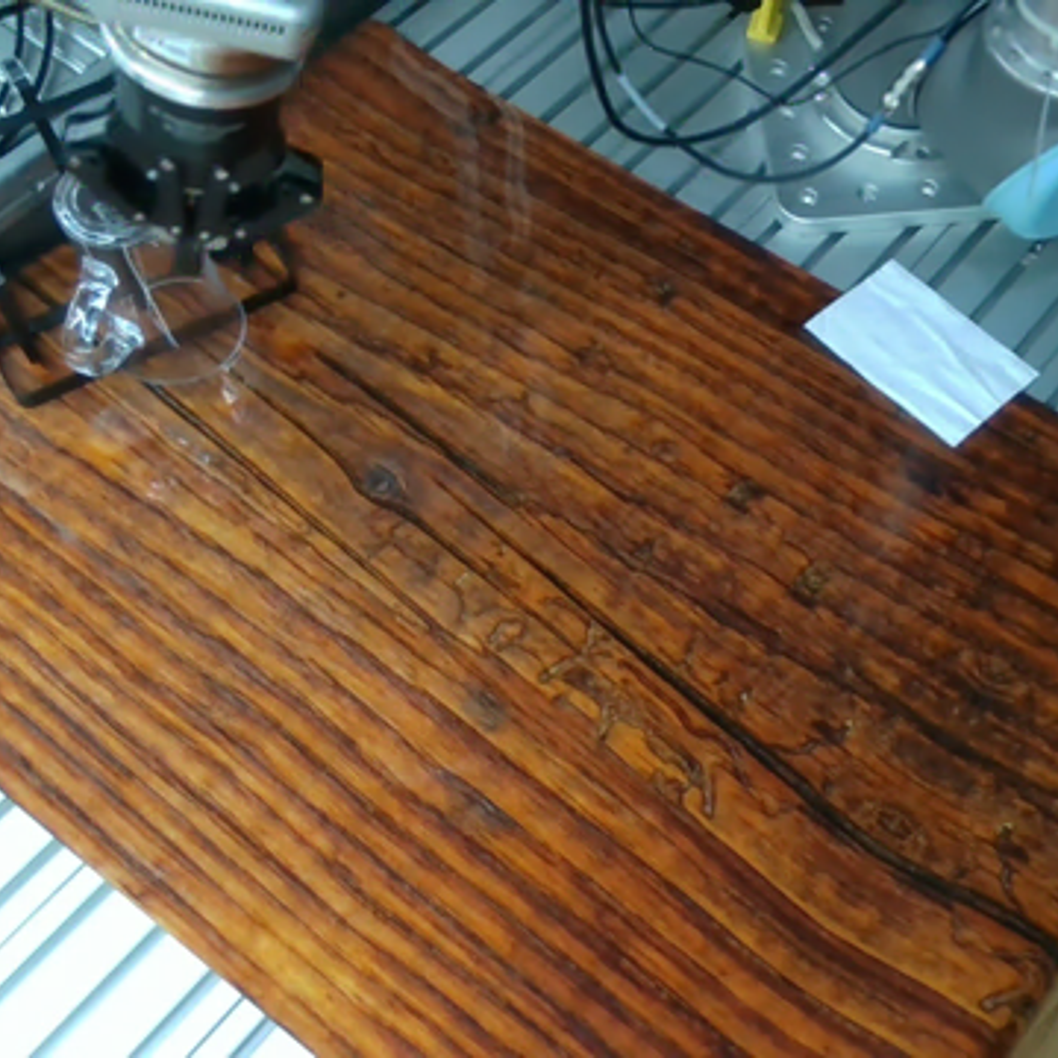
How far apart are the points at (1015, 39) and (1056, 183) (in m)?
0.090
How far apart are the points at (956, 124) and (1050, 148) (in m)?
0.075
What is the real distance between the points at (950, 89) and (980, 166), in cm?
5.4
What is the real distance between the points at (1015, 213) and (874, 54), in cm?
16.3
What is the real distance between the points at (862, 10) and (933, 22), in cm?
5.8
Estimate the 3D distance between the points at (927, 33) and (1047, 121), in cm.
11.8
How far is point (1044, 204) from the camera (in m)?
0.860
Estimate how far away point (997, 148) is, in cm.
86.7
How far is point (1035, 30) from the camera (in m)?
0.804
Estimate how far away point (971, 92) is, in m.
0.873
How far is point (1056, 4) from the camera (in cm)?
78.3
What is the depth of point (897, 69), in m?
0.926
